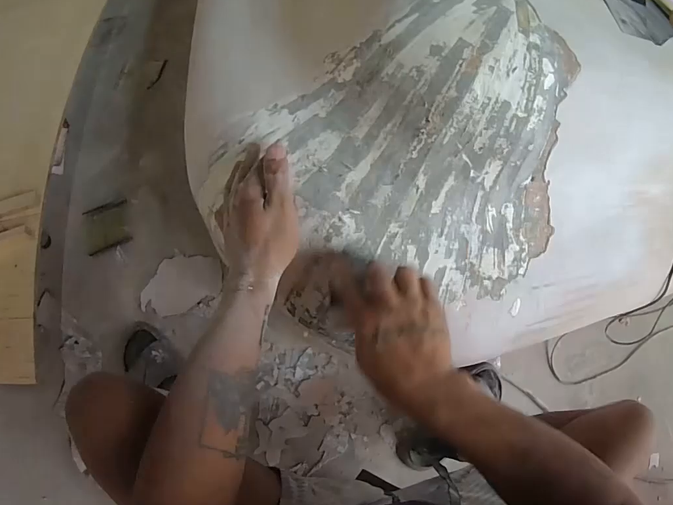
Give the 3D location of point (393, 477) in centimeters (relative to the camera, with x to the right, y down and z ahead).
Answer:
(10.1, 45.4, 72.0)

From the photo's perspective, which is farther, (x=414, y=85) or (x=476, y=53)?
(x=414, y=85)

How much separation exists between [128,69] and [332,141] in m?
0.867

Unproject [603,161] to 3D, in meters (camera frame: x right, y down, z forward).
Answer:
(0.342, -0.123, 0.430)

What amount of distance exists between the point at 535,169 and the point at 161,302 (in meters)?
0.713

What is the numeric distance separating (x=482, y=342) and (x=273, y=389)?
0.444 meters

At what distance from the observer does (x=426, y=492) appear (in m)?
0.477

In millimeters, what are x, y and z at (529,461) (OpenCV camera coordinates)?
(157, 179, 279)

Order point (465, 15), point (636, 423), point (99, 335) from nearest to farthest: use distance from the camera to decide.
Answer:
point (465, 15) → point (636, 423) → point (99, 335)

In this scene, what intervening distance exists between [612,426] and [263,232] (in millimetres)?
500

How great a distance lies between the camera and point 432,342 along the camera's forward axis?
13.29 inches

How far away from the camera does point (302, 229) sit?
1.464 feet

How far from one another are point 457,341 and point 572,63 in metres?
0.363

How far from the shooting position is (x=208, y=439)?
0.271 meters

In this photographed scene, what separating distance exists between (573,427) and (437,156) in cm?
40.4

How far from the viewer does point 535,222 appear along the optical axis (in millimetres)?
468

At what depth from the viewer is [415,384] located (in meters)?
0.319

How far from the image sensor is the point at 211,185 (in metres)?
0.489

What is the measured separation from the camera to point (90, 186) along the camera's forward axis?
802mm

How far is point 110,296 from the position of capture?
0.760m

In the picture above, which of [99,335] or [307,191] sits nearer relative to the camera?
[307,191]

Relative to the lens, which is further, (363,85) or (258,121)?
(258,121)

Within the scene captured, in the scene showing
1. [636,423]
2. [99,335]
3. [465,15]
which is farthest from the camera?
[99,335]
